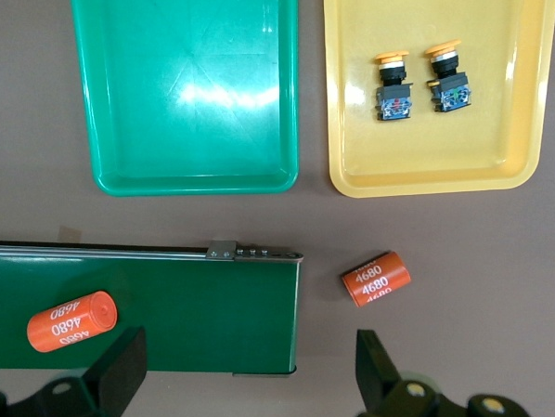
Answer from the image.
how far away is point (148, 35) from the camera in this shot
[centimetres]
43 cm.

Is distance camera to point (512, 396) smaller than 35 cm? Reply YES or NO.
NO.

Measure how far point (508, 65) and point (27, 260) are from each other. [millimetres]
629 mm.

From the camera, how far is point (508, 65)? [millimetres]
446 mm.

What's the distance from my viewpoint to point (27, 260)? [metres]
0.41 m.

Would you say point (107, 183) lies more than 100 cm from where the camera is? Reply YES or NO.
NO.

